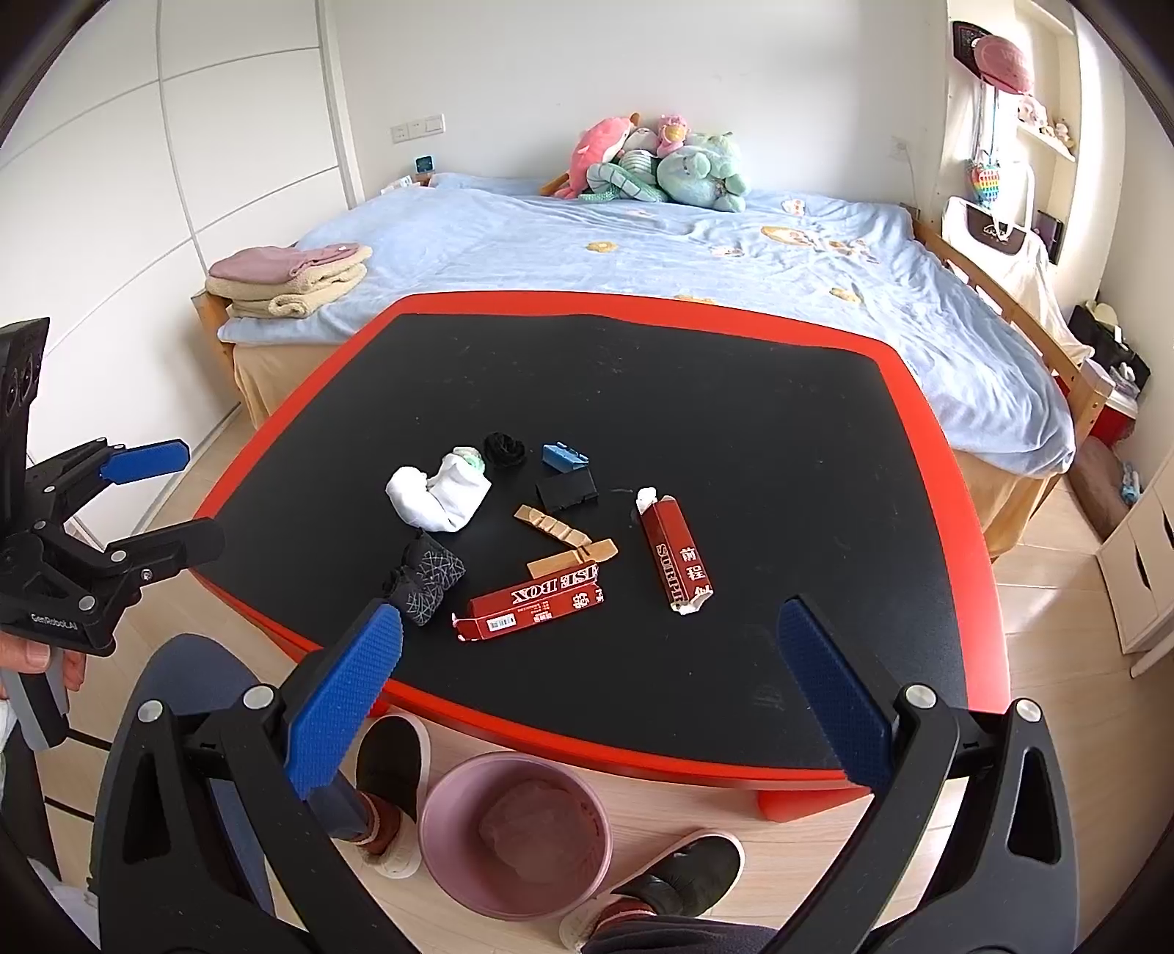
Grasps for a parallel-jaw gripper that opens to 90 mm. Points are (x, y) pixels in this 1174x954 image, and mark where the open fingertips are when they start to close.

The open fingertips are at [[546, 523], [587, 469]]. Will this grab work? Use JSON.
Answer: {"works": false, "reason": "slips"}

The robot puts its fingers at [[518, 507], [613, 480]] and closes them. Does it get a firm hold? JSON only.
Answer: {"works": true}

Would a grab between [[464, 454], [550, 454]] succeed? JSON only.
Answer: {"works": false, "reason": "blocked"}

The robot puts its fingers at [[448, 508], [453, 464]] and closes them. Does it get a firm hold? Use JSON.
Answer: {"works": false, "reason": "misses"}

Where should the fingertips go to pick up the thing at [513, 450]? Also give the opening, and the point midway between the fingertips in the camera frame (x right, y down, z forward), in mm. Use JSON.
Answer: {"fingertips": [[478, 441], [531, 474]], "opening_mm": 64, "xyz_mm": [-67, -15, 359]}

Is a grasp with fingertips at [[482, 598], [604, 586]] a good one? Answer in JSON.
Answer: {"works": false, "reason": "finger_hits_object"}

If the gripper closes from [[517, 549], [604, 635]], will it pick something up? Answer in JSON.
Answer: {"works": true}

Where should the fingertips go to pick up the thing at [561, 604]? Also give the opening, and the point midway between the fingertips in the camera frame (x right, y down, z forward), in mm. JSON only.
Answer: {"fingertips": [[541, 649], [544, 542]], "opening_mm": 77, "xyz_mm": [-28, 73, 275]}

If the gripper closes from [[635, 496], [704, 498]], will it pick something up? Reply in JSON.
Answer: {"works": false, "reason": "slips"}

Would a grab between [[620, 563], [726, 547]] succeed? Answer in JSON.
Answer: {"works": true}

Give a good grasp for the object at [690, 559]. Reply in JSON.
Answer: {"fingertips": [[641, 561], [705, 547]]}

